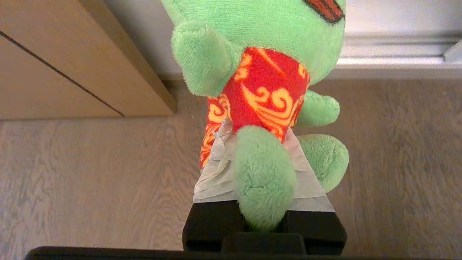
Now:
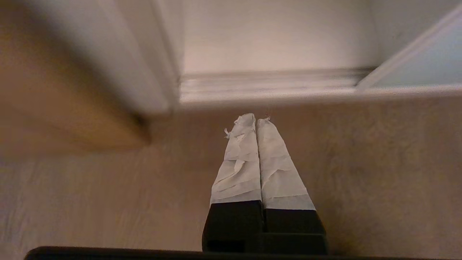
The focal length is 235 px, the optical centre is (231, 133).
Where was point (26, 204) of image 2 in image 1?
[43, 166]
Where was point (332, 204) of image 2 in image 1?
[399, 206]
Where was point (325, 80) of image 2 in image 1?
[399, 47]
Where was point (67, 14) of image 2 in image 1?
out of view
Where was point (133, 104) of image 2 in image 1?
[160, 61]
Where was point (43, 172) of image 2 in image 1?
[63, 134]
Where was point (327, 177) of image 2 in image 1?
[393, 172]
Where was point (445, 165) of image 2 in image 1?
out of view
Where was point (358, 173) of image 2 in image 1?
[437, 170]
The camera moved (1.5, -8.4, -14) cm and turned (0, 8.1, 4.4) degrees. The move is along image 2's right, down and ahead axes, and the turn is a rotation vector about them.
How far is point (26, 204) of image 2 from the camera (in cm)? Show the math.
Match in image 1: (43, 166)
Lens distortion: small
With the camera's turn undone = (43, 166) rotated by (0, -8.1, -4.4) degrees = (-15, 188)
Shift in x = -15 − 26 = -41 px
Pixels from centre = -15 − 231 = -246 px
Depth = (focal length × move right − pixels from centre × move ahead) / shift = (235 × 1.5 − (-246) × (-14)) / (-41) = (352.5 − 3444) / (-41) = -3091.5 / (-41) = 75.4 cm
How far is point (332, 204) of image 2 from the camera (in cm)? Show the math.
Match in image 1: (399, 206)
Lens distortion: small
With the camera's turn undone = (399, 206) rotated by (0, -8.1, -4.4) degrees = (358, 189)
Shift in x = 358 − 332 = 26 px
Pixels from centre = 358 − 231 = 127 px
Depth = (focal length × move right − pixels from centre × move ahead) / shift = (235 × 1.5 − 127 × (-14)) / 26 = (352.5 − (-1778)) / 26 = 2130.5 / 26 = 81.9 cm
